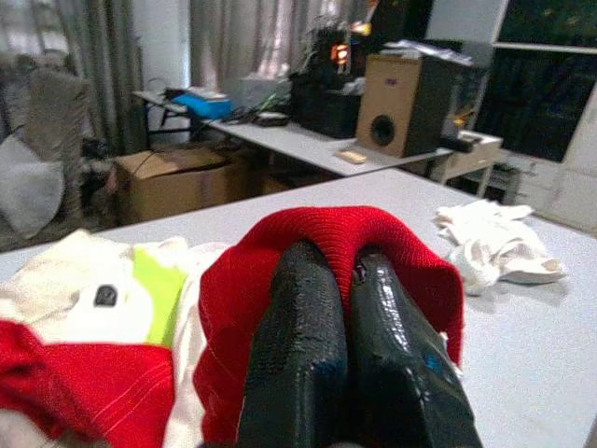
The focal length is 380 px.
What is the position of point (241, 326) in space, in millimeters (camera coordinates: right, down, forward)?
(-19, 31, 117)

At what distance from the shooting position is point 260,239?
10.8 centimetres

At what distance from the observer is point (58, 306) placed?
0.415 m

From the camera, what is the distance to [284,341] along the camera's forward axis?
0.060 meters

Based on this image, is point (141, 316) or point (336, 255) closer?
point (336, 255)

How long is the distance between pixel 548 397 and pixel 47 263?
25.62 inches

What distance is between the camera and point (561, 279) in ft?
2.307

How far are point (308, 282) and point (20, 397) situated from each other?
0.337 meters

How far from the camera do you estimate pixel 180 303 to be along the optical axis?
403mm

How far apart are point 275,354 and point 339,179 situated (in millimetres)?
1022

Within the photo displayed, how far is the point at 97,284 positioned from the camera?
0.441 metres

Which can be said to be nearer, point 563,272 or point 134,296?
point 134,296

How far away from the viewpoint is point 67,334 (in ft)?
1.215

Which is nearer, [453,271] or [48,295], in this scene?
[453,271]

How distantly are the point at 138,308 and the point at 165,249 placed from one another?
167 millimetres

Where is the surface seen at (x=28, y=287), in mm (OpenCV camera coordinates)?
(-319, 72, 435)

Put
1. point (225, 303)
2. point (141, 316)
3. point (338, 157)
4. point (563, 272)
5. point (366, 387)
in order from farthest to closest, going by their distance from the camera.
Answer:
point (338, 157) > point (563, 272) > point (141, 316) > point (225, 303) > point (366, 387)

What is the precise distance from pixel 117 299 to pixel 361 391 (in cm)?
42.8

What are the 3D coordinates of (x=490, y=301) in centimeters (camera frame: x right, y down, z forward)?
(30.5, 12.2, 61.2)

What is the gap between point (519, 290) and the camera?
0.651 m

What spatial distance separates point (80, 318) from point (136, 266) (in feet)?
0.348

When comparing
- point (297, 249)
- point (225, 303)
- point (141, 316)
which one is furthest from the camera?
point (141, 316)

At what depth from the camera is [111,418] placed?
10.78 inches
